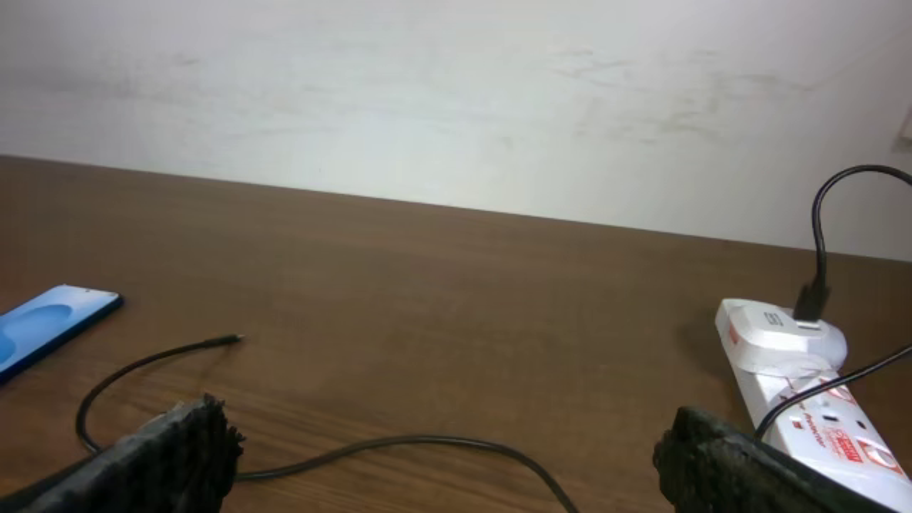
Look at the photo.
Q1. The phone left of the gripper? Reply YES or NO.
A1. YES

